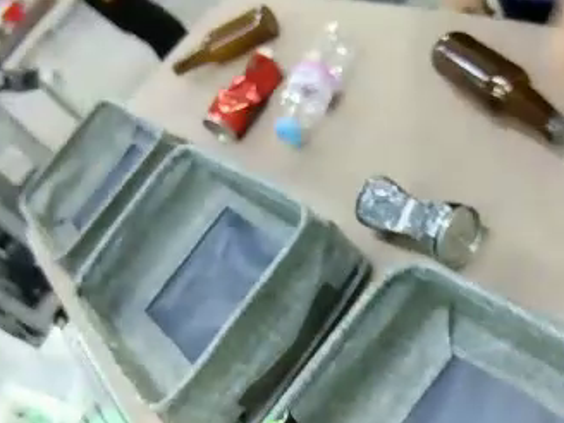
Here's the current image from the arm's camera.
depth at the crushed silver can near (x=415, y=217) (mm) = 508
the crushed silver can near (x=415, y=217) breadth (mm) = 41
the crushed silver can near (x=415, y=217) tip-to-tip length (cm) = 11.4
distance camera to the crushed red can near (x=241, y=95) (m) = 0.772
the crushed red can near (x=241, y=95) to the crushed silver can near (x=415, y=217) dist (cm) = 36.5
